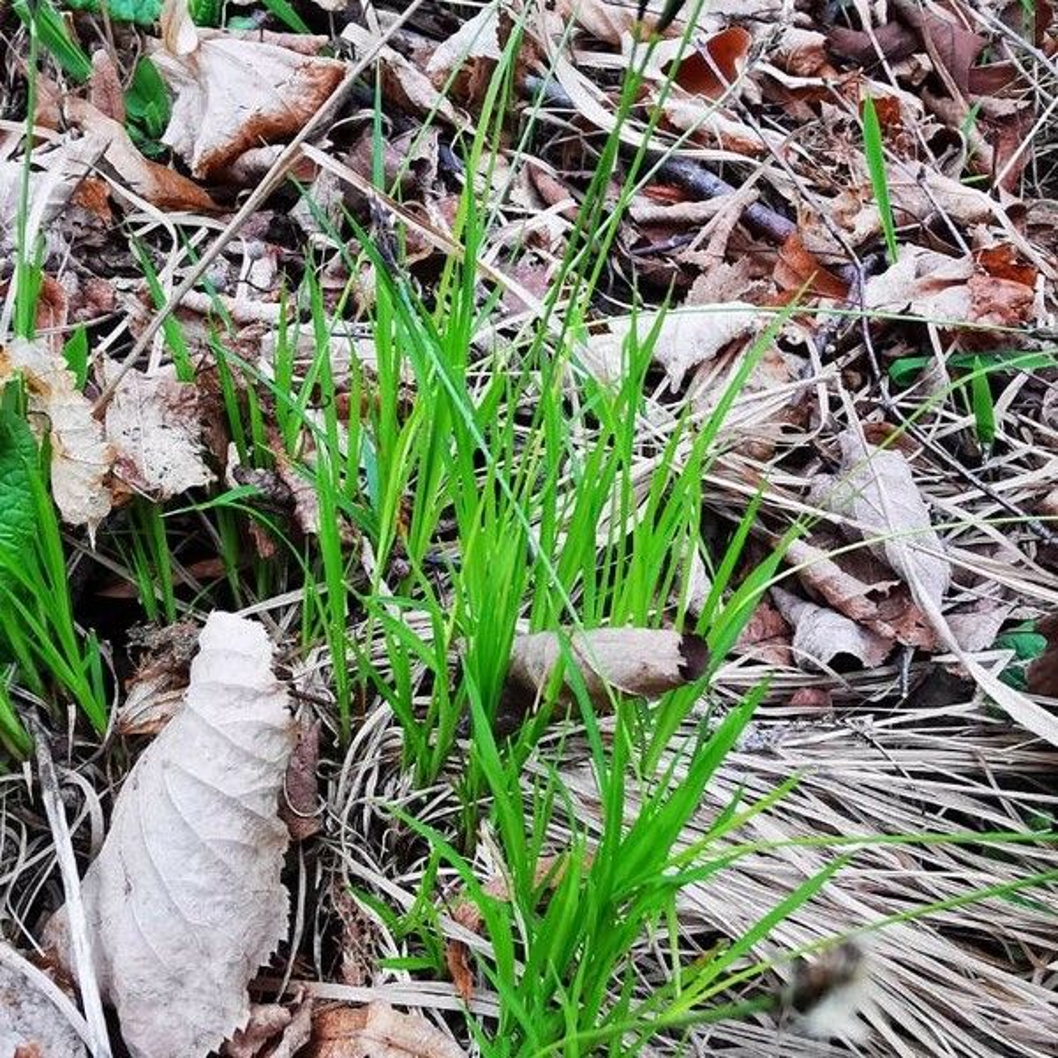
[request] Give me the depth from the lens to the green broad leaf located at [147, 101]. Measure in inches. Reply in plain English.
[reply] Seen from the camera, the green broad leaf located at [147, 101] lies at a depth of 29.5 inches.
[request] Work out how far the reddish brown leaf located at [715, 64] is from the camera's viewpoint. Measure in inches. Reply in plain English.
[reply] The depth of the reddish brown leaf located at [715, 64] is 33.0 inches.
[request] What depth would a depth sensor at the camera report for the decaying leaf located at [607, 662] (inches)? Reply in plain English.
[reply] The picture puts the decaying leaf located at [607, 662] at a depth of 20.5 inches.
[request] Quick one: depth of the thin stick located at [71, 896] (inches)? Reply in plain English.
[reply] Judging by eye, the thin stick located at [71, 896] is 21.3 inches from the camera.
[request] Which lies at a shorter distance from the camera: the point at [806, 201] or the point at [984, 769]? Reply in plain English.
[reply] Between the point at [806, 201] and the point at [984, 769], the one that comes first in depth is the point at [984, 769].
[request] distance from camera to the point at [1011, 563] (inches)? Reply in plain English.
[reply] In this image, the depth of the point at [1011, 563] is roughly 26.2 inches.
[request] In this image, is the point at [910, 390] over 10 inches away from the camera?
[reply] yes
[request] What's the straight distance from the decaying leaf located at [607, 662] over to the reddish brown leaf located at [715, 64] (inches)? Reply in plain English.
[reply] The reddish brown leaf located at [715, 64] lies at a distance from the decaying leaf located at [607, 662] of about 16.0 inches.
